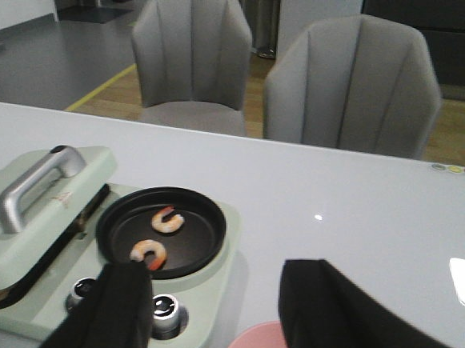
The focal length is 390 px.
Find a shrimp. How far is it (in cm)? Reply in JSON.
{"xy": [142, 247], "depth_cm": 48.5}
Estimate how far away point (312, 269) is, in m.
0.104
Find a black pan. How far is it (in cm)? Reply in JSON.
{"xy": [124, 226], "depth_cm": 53.0}
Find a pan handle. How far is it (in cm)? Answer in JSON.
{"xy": [63, 158], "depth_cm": 47.8}
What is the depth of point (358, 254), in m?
0.573
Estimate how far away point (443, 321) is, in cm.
47.8
